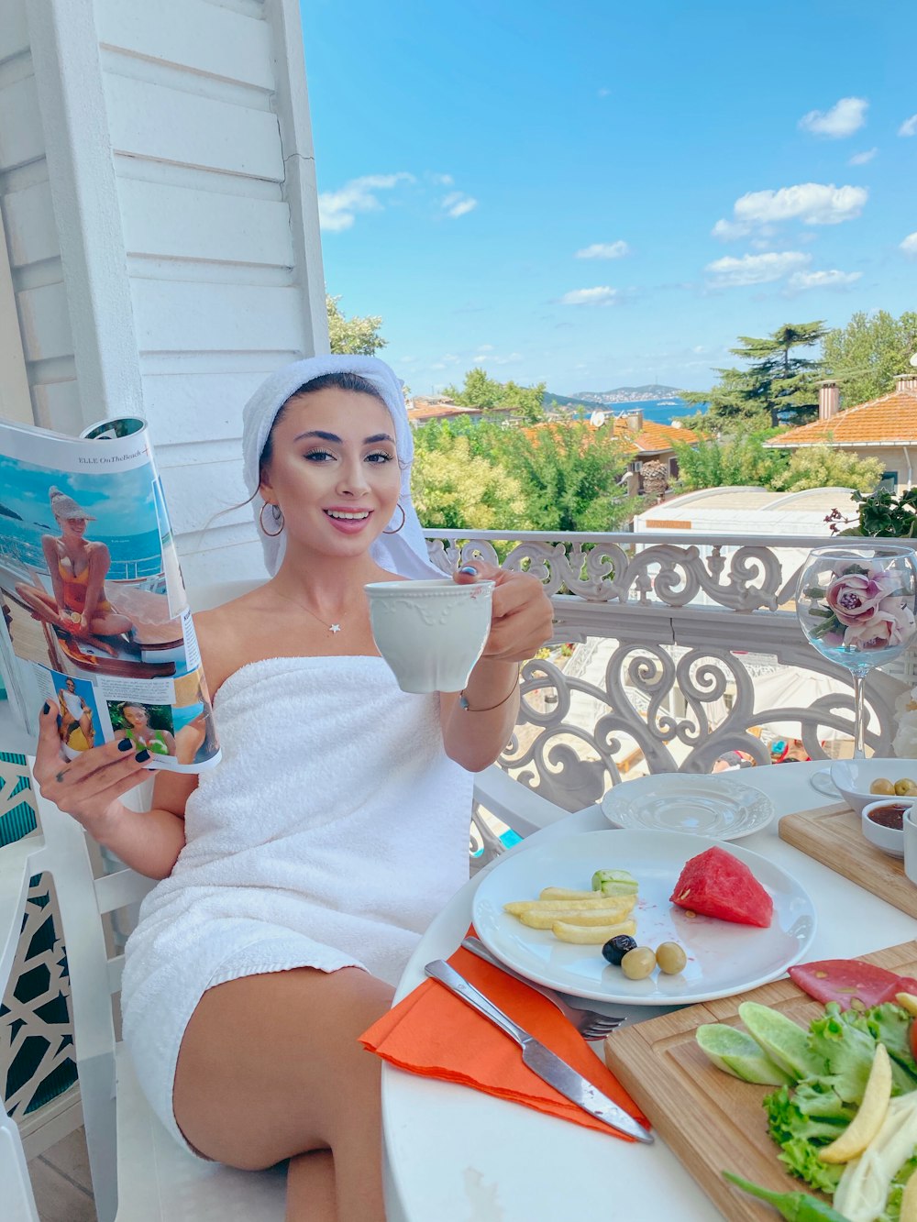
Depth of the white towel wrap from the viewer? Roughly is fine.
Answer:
It's roughly 51 in from the lens.
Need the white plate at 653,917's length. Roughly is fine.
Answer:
Approximately 11 in.
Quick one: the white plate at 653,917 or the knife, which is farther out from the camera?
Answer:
The white plate, it's more distant.
